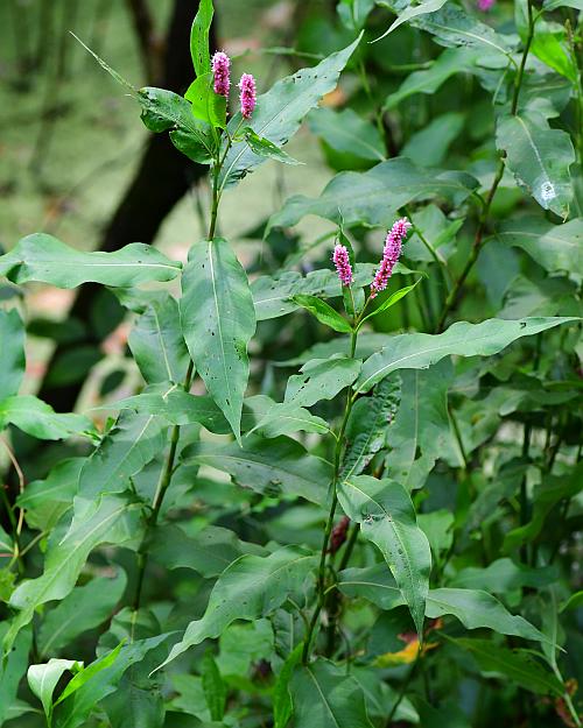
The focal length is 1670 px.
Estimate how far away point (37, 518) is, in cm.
123.5
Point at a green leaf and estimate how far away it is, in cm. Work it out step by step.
Pixel: (450, 345)
Edge pixels: (362, 370), (576, 319)
Size in pixels = sqrt((576 - 362)**2 + (370 - 319)**2) = 220 px
True size ~ 13.4 cm
Distance = focal length * true size / size in pixels = 1670 * 13.4 / 220 = 101.7 cm
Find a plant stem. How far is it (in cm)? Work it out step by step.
Pixel: (330, 513)
Edge pixels: (306, 663), (362, 313)
Size in pixels = sqrt((362 - 306)**2 + (663 - 313)**2) = 354 px
True size ~ 23.6 cm
Distance = focal length * true size / size in pixels = 1670 * 23.6 / 354 = 111.3 cm
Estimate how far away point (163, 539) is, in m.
1.143
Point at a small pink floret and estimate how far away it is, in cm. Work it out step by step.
Pixel: (390, 255)
Edge pixels: (373, 297), (405, 218)
Size in pixels = sqrt((405 - 373)**2 + (297 - 218)**2) = 85 px
True size ~ 5.0 cm
Distance = focal length * true size / size in pixels = 1670 * 5.0 / 85 = 98.2 cm
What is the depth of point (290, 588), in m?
1.061
